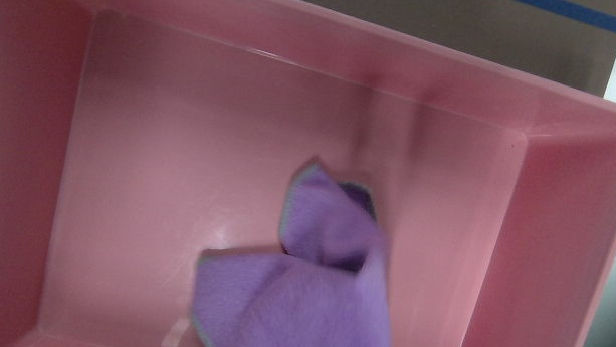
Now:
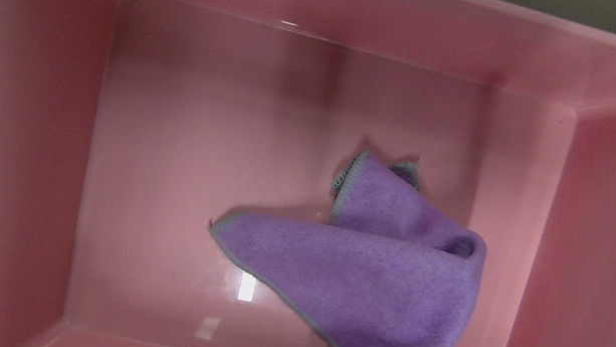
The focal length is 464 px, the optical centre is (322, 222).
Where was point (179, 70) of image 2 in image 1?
[151, 89]
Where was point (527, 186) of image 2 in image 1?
[480, 203]
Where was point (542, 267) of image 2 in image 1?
[493, 278]
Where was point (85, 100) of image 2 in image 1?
[59, 117]
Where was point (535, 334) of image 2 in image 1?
[485, 341]
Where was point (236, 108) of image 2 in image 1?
[207, 126]
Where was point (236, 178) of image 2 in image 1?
[206, 192]
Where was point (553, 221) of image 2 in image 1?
[503, 236]
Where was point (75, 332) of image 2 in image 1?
[49, 338]
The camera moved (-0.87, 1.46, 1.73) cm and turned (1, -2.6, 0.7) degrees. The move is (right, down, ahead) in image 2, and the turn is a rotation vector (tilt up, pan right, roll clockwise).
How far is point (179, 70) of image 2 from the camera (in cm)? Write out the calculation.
Same point in image 1: (151, 89)
Lens distortion: small
Without the rotation = (151, 89) rotated by (-1, 2.6, -0.7) degrees = (174, 102)
Disparity in y = 102 - 70 = 32 px
Pixels from centre = 102 - 222 = -120 px
Depth = (focal length * move down - pixels from centre * move ahead) / disparity = (464 * 1.46 - (-120) * 1.73) / 32 = (677.44 - (-207.6)) / 32 = 885.04 / 32 = 27.7 cm
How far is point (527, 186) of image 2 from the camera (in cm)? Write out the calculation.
Same point in image 1: (480, 203)
Lens distortion: small
Without the rotation = (480, 203) rotated by (-1, 2.6, -0.7) degrees = (504, 209)
Disparity in x = 504 - 527 = -23 px
Pixels from centre = 504 - 322 = 182 px
Depth = (focal length * move right - pixels from centre * move ahead) / disparity = (464 * (-0.87) - 182 * 1.73) / (-23) = (-403.68 - 314.86) / (-23) = -718.54 / (-23) = 31.2 cm
